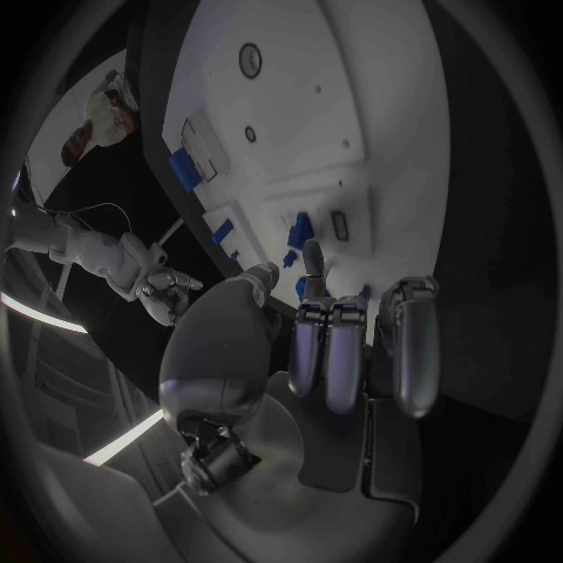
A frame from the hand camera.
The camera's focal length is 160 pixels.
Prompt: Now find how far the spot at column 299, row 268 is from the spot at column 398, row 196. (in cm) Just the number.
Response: 16.0

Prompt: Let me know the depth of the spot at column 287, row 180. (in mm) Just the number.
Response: 137

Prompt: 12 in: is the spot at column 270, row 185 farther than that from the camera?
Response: no

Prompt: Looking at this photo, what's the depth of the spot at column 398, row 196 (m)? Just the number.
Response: 0.083

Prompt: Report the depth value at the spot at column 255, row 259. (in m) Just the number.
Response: 0.281

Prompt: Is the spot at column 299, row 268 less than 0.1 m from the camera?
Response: no

